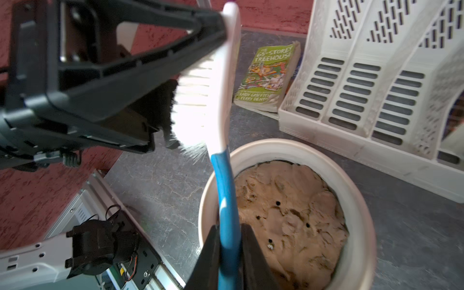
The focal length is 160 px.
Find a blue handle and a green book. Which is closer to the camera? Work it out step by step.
Blue handle: at (228, 249), depth ≈ 7.4 cm
Green book: at (260, 94), depth ≈ 43.5 cm
Depths: 7.4 < 43.5
Closer: blue handle
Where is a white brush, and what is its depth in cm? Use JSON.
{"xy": [200, 113], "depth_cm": 9.0}
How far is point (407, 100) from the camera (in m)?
0.35
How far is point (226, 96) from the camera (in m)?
0.08
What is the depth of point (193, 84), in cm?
9.1
